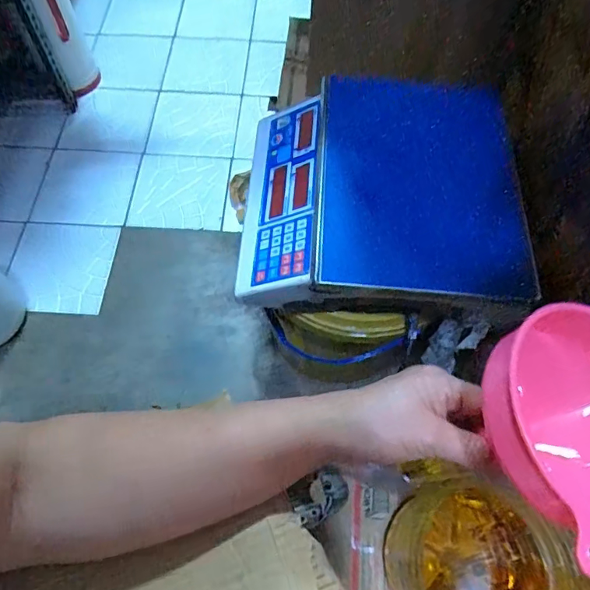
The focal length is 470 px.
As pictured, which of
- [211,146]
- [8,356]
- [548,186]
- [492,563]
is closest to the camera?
[548,186]

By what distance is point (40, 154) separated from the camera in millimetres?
1096

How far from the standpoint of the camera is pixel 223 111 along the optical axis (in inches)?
43.07

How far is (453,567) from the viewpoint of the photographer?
2.211 feet

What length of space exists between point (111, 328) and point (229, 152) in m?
0.457

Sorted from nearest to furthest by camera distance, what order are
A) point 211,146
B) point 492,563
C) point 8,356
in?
1. point 492,563
2. point 8,356
3. point 211,146

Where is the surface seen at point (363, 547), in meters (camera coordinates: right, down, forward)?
(0.105, 0.384, 0.714)

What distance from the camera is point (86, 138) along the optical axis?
1.076m

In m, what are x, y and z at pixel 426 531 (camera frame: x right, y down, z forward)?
(0.194, 0.349, 0.694)

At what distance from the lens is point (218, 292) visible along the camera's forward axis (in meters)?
0.926

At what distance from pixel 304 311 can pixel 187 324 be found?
1.280 ft

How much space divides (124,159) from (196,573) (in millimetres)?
969

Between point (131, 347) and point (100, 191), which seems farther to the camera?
point (100, 191)

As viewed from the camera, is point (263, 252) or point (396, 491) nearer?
point (263, 252)

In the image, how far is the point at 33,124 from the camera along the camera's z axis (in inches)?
41.95

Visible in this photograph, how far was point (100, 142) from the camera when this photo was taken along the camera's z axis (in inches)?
42.38

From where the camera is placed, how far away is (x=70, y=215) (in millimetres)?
1002

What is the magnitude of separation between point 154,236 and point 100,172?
25.0cm

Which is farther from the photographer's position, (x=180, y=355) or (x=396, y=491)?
(x=180, y=355)

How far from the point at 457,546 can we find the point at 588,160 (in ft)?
1.786

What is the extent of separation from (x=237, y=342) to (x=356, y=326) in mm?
370

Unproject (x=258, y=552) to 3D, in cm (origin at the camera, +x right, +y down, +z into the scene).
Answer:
(-2.3, 16.7, 30.4)

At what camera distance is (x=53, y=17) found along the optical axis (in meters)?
0.928
